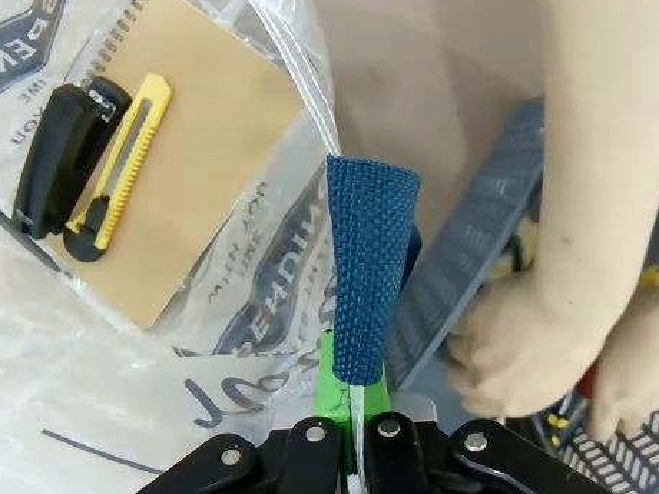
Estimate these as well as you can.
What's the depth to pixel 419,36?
362mm.
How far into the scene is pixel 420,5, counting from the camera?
359mm.
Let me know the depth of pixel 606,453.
351mm.
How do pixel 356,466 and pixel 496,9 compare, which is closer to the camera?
Pixel 356,466.
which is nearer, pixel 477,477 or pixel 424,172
Pixel 477,477.
